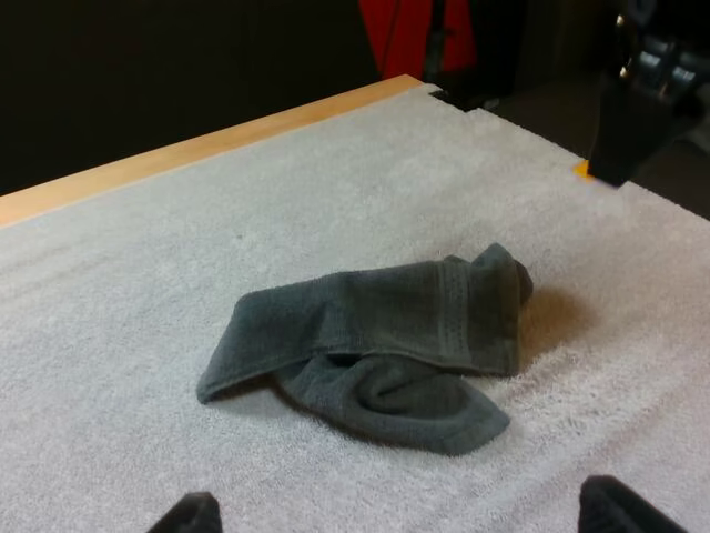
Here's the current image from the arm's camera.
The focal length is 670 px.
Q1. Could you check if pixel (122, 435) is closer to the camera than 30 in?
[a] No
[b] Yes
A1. b

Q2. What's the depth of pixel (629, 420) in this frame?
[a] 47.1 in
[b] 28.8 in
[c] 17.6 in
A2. c

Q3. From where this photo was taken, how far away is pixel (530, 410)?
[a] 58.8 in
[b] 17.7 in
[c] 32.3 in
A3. b

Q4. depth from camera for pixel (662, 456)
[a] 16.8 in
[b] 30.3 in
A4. a

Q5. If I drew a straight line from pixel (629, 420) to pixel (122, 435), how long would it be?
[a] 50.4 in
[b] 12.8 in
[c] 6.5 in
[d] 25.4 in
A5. b

